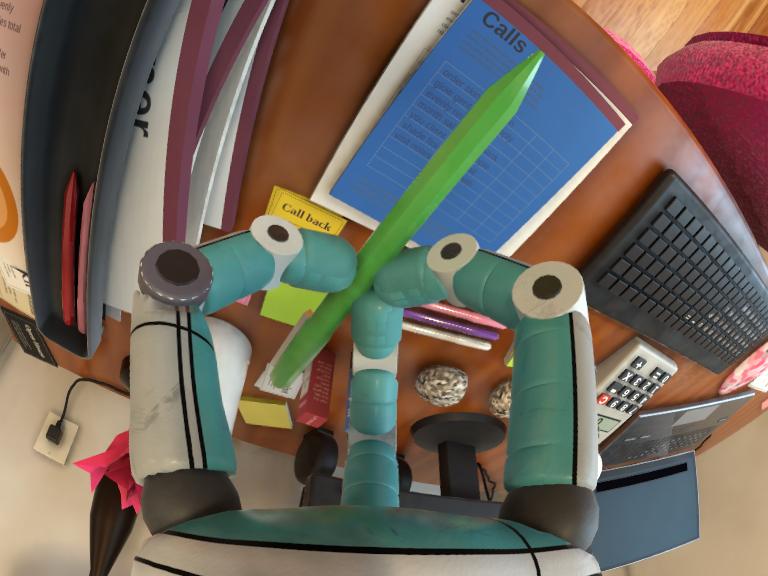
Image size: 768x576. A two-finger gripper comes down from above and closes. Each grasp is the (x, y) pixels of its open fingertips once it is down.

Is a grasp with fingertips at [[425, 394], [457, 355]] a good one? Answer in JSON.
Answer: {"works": true}

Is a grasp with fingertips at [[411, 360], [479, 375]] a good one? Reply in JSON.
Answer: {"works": true}

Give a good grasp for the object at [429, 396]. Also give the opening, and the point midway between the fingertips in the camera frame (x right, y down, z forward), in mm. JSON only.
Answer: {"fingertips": [[405, 379], [475, 372]], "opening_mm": 84, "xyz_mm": [67, 105, 443]}

